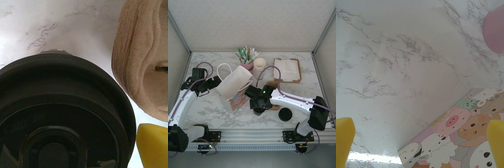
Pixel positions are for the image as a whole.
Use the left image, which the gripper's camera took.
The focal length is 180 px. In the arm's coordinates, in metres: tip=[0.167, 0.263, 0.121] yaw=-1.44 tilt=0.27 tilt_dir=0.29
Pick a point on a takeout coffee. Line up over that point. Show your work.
Takeout coffee: pixel (54, 107)
Going straight down, the gripper lands at: (62, 130)
Error right in the picture ≈ -0.002 m
Error up in the picture ≈ 0.020 m
Picture right, in the arm's axes = (cos(yaw), sin(yaw)) = (cos(-1.44), sin(-1.44)) = (0.130, -0.991)
Picture up, in the arm's axes = (-sin(yaw), cos(yaw)) = (0.991, 0.130)
Move = error right × picture right + error up × picture up = -0.002 × (0.130, -0.991) + 0.020 × (0.991, 0.130) = (0.020, 0.005) m
Goal = tip + move = (0.167, 0.263) + (0.020, 0.005) = (0.187, 0.268) m
Length of the move = √(0.020² + 0.005²) = 0.021 m
Lined up already (within 0.02 m)? 0.021 ≥ 0.02, so no
